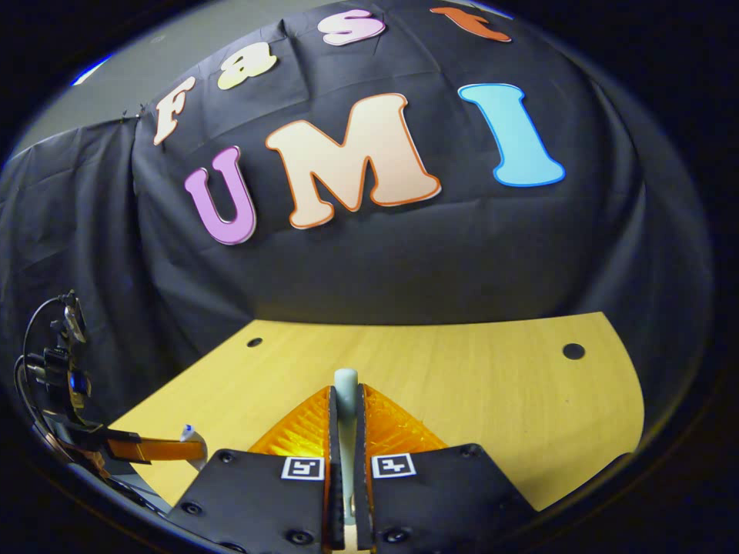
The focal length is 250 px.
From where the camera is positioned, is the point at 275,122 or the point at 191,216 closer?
the point at 275,122

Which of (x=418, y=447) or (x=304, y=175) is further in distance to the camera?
(x=304, y=175)

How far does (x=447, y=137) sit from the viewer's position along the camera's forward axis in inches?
17.05

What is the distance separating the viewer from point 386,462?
0.060 metres

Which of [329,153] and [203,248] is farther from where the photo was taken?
[203,248]

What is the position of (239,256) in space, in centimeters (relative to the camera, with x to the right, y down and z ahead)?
(-40.5, -7.5, 69.3)

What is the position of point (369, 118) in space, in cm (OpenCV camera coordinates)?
(1.0, -40.5, 45.2)

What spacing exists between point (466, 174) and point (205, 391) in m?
0.862

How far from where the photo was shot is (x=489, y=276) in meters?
0.520

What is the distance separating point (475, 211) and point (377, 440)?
50.8 centimetres

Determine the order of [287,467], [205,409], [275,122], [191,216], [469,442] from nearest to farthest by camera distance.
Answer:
[287,467] < [469,442] < [205,409] < [275,122] < [191,216]

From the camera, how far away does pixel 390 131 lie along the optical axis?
17.92 inches

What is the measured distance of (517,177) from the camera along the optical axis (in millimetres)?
408

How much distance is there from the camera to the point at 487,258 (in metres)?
0.505

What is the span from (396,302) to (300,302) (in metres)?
0.288

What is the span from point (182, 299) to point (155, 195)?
0.528 metres

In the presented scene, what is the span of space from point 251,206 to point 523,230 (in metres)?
0.679

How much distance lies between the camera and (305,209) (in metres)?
0.578

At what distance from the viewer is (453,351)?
49.9 cm

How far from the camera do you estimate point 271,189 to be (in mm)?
575

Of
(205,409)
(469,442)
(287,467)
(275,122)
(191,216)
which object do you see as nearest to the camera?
(287,467)

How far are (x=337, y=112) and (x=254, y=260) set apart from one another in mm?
527

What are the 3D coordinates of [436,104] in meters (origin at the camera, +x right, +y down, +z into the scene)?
(0.160, -0.433, 0.404)
